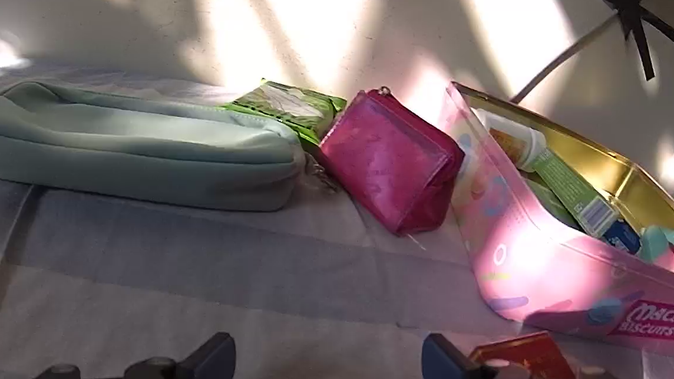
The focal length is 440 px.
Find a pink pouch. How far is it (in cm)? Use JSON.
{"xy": [388, 157], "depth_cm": 29.2}
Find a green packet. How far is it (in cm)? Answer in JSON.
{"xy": [309, 111], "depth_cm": 37.0}
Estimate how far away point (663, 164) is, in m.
0.58
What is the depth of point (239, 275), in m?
0.22
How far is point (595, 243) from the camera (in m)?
0.22
